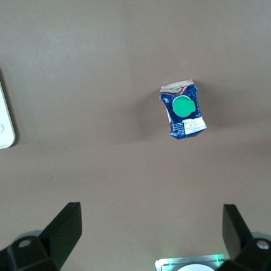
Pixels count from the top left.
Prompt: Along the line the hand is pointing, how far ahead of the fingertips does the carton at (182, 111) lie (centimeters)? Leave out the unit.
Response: 21.9

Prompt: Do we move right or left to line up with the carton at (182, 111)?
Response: right

